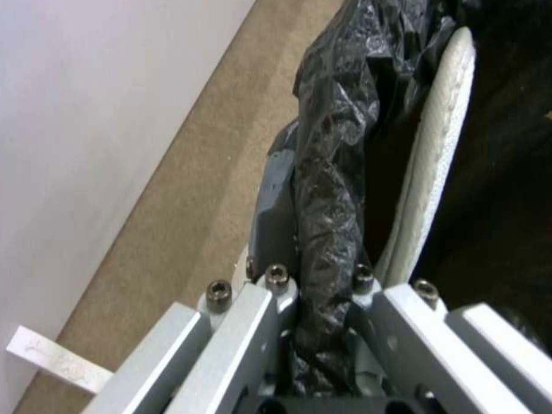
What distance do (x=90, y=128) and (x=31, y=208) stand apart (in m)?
0.10

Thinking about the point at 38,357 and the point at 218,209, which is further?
the point at 218,209

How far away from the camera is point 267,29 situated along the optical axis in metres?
0.88

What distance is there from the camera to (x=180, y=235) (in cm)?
55.5

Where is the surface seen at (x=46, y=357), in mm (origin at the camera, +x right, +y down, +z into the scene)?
(-293, 144, 368)

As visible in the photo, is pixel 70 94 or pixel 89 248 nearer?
pixel 70 94

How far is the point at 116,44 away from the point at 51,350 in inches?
12.36

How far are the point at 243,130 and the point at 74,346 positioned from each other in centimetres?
45.3

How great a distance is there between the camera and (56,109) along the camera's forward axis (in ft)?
1.08

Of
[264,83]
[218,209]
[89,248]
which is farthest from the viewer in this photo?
[264,83]

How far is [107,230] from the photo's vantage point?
19.61 inches

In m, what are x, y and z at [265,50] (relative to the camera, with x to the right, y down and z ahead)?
(-0.029, -0.336, 0.837)

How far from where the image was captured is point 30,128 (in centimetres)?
30.4

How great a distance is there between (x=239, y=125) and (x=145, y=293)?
0.35 m

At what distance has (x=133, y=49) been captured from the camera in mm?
427

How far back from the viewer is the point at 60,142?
349mm

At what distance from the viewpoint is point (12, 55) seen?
0.872 ft

